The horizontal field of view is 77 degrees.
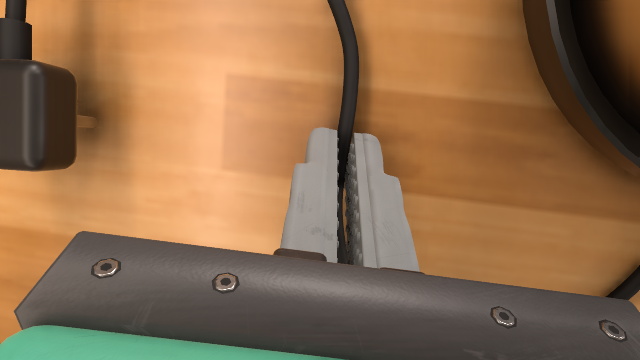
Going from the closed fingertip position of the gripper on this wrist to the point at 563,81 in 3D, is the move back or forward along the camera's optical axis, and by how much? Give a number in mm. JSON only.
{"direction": "back", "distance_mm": 23}

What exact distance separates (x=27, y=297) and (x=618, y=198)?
0.197 m

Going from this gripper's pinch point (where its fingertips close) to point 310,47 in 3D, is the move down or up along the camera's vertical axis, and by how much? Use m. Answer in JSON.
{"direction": "up", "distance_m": 0.043}

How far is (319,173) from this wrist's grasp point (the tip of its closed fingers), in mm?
38

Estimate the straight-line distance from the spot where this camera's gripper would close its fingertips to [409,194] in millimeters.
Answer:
36

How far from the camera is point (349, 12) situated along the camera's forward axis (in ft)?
0.530

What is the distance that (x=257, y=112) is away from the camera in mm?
174

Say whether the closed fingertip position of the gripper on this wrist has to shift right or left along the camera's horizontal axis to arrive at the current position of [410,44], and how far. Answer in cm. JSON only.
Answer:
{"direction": "right", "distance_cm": 2.7}

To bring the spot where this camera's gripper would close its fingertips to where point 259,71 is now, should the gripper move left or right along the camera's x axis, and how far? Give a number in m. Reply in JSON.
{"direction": "left", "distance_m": 0.034}

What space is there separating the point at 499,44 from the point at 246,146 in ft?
0.364

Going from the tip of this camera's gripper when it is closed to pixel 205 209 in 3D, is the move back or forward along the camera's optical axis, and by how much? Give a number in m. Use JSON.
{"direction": "forward", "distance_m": 0.023}

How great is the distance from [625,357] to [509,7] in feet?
0.426

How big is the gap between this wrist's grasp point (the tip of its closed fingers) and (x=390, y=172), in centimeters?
2.5

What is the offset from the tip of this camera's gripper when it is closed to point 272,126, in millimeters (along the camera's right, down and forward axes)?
(-29, -12, 11)

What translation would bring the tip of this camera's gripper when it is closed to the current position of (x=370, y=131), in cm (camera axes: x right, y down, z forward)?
(1.3, -0.9, 0.7)

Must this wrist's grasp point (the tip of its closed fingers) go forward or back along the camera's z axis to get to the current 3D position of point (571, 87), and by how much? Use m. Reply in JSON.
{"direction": "back", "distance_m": 0.026}

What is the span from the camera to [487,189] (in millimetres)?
171

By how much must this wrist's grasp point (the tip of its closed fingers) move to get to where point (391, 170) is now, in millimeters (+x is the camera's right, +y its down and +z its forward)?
(22, 7, 9)

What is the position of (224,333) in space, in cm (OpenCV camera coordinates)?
(-1.5, 2.4, 6.3)

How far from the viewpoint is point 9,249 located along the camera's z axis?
204 mm
